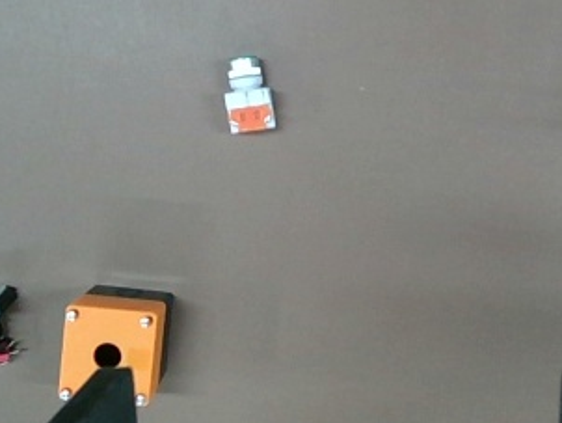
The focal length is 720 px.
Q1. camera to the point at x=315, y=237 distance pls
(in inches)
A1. 25.6 inches

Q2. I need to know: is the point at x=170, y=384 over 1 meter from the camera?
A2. No

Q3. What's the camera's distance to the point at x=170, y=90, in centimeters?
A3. 63.8 centimeters

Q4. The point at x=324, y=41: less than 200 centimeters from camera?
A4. Yes

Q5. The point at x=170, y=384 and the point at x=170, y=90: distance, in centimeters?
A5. 26.1 centimeters

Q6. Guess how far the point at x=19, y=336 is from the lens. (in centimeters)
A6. 68.0 centimeters

